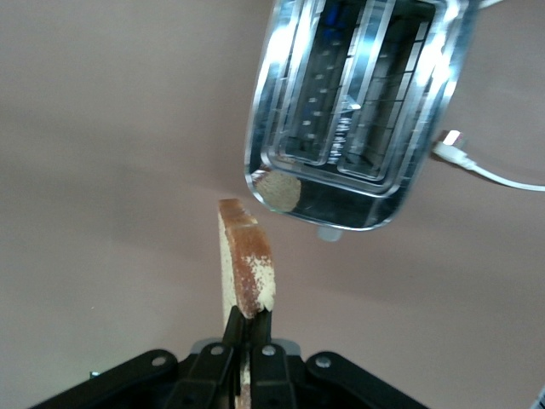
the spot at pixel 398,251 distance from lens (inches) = 19.5
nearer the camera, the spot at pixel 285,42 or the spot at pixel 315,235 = spot at pixel 285,42
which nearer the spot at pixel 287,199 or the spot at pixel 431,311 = spot at pixel 287,199
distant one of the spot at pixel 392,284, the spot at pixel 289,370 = spot at pixel 392,284
